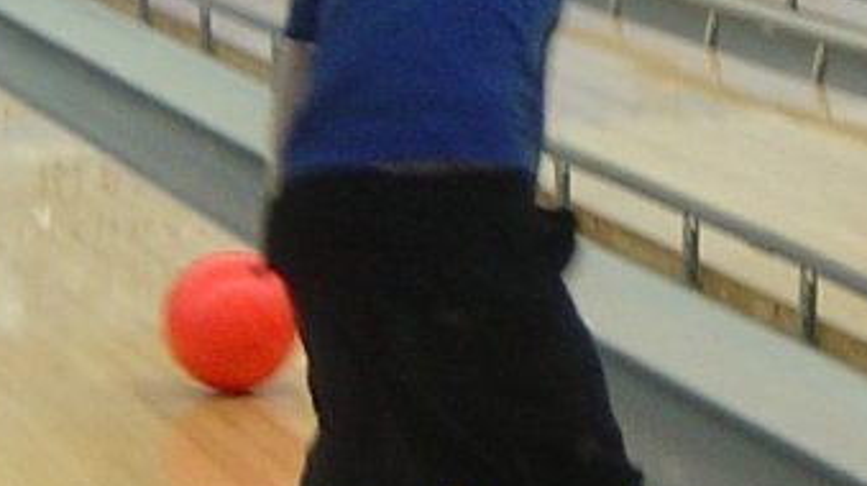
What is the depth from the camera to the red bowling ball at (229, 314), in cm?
459.0
